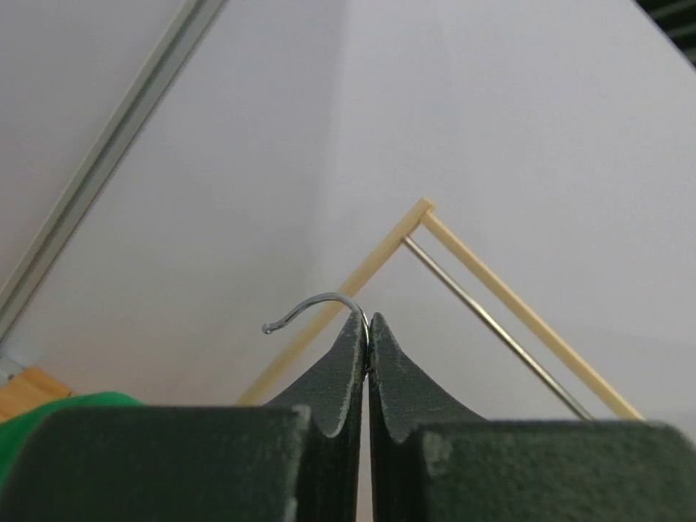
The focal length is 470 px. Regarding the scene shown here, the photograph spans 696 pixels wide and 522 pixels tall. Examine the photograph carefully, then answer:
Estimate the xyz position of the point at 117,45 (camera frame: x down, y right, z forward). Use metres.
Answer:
(-0.233, -0.249, 0.518)

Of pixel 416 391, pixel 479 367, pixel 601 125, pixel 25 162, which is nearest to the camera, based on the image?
pixel 416 391

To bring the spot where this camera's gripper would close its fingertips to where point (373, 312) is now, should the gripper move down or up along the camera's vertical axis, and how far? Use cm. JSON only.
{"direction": "down", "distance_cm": 5.4}

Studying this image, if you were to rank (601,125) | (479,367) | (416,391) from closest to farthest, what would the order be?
(416,391)
(601,125)
(479,367)

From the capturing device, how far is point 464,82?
0.589 metres

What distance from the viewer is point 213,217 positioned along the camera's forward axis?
664mm

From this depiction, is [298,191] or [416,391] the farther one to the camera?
[298,191]

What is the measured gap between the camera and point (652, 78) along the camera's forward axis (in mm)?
571

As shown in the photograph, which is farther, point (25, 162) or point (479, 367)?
point (479, 367)

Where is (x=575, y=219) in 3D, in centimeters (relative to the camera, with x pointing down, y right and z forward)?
(-5.7, 30.9, 62.4)

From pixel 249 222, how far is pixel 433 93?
30.1cm

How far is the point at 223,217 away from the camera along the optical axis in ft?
2.175

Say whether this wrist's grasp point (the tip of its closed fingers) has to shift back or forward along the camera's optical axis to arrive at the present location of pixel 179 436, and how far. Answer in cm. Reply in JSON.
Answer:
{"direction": "back", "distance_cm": 11.5}

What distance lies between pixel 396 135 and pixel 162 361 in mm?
490

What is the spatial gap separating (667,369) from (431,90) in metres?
0.536

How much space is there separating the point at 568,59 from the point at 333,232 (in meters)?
0.371

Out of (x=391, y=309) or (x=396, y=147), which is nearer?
(x=396, y=147)

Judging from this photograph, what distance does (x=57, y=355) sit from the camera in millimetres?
753

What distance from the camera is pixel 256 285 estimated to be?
686 mm

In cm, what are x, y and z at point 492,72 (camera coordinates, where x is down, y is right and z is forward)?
(-23.7, 18.2, 58.3)

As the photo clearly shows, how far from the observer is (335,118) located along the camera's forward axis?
2.014ft

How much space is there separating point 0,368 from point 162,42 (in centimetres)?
55.2

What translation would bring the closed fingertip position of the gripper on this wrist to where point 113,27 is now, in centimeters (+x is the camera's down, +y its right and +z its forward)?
(-25.9, -24.7, 34.3)

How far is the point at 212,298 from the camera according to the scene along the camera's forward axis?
0.698 m

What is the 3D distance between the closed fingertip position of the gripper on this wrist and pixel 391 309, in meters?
0.537

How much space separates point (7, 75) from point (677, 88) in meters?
0.728

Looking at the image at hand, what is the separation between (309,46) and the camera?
593 millimetres
